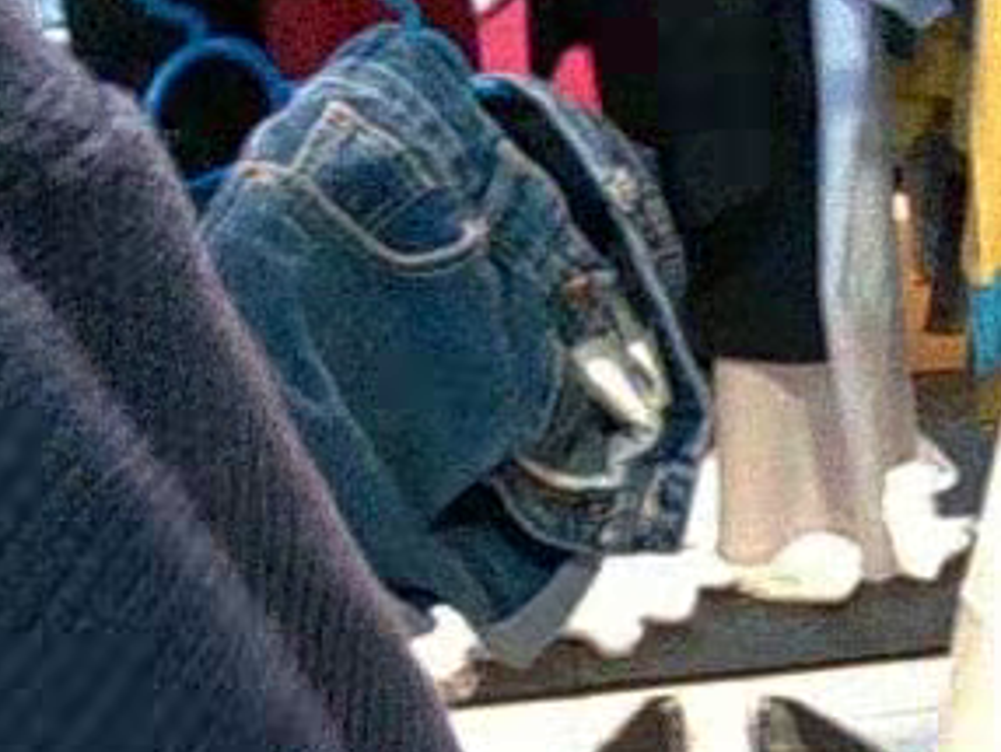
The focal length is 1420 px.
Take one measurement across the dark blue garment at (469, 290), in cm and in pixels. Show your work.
Actual size ≈ 24.3 cm
Edge pixels: (340, 51), (612, 552)
Size in the image = √((612 − 340)² + (552 − 51)²) = 570 px
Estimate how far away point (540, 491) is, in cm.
61.7
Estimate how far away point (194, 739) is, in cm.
8.1
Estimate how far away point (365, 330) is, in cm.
53.8
